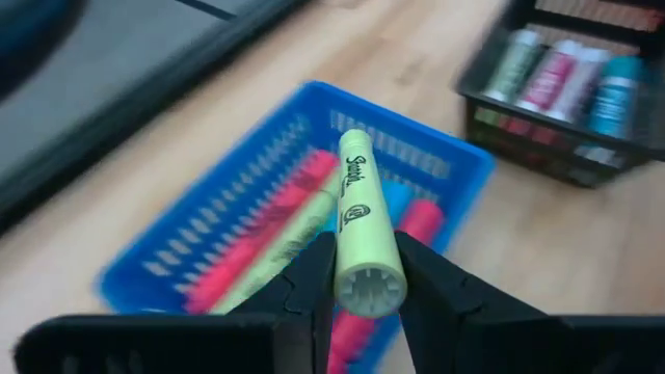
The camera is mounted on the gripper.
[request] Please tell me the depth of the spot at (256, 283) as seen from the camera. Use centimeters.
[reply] 17.2 cm
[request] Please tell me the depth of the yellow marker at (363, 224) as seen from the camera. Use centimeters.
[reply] 9.6 cm
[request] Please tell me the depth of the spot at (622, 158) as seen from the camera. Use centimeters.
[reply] 17.3 cm
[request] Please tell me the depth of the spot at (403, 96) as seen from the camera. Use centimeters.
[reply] 26.9 cm
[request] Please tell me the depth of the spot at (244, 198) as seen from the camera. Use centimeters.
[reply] 18.9 cm
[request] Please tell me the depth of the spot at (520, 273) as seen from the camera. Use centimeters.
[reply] 18.3 cm
